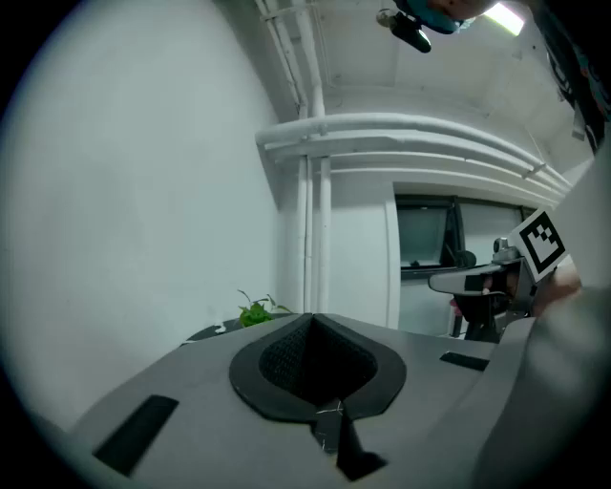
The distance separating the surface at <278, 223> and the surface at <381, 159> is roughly 46.9 inches.
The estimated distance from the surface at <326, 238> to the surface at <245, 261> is 23.4 inches.
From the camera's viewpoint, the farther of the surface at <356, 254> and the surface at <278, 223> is the surface at <278, 223>.
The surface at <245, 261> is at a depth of 36.2 inches.
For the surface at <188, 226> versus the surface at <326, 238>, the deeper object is the surface at <326, 238>.
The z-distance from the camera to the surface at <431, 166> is 44.3 inches.
